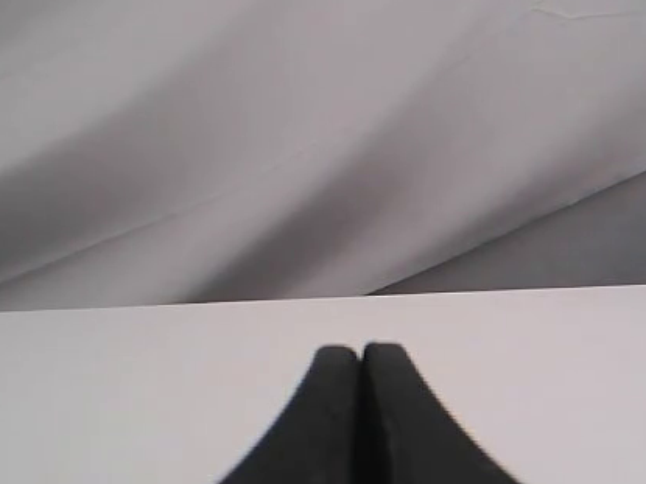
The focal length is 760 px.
Estimate depth: pixel (x=229, y=361).
Answer:
50.8 cm
How far away from the viewer does pixel (x=109, y=80) sit?
Answer:
68.9 cm
what depth is pixel (x=226, y=77) at
Answer:
67.3 cm
Quick one: depth of pixel (x=310, y=354)?
Answer:
50.3 cm
